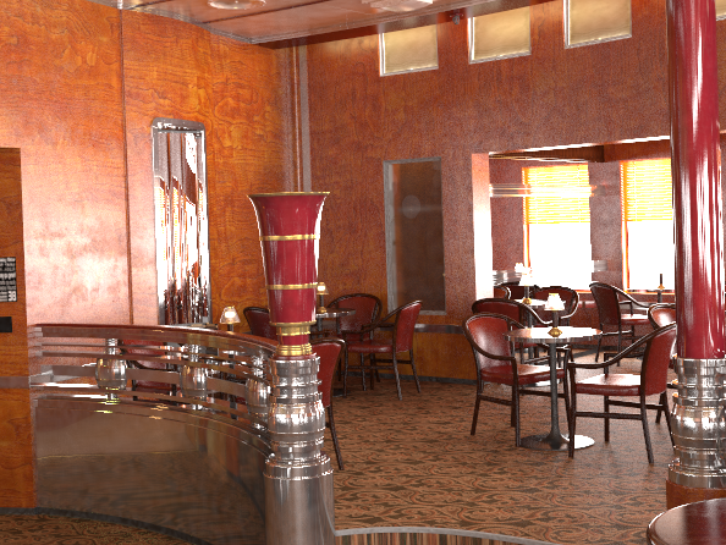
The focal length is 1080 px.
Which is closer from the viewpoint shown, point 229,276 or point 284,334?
point 284,334

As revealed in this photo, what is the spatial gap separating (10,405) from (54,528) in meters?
0.91

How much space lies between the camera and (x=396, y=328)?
8.98 meters

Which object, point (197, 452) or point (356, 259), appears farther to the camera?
point (356, 259)

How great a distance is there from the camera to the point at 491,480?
20.1 ft

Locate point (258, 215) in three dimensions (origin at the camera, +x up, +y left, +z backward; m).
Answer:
(0.26, 0.49, -5.04)

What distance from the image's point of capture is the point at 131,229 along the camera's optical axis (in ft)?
27.1

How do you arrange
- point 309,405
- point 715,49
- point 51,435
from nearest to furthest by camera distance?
point 715,49 < point 309,405 < point 51,435

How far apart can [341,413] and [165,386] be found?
70.4 inches

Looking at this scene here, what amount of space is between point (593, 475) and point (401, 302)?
421 cm

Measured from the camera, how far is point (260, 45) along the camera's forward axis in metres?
10.0

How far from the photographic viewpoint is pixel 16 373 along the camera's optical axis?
731 cm

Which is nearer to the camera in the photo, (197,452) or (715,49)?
(715,49)

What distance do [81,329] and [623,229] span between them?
6.51 meters

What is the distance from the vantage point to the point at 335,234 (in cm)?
1050

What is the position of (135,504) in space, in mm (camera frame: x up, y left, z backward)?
(-1461, 1439, -6926)

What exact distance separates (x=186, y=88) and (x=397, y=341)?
8.87 ft

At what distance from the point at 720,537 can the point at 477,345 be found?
419 cm

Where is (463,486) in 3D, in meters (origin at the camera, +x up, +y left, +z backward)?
(-1.18, -0.56, -6.01)

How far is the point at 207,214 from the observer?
29.7 ft

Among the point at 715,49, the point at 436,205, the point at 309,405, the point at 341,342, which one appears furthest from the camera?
the point at 436,205

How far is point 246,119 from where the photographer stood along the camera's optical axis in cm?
982

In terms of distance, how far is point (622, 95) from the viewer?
841 centimetres
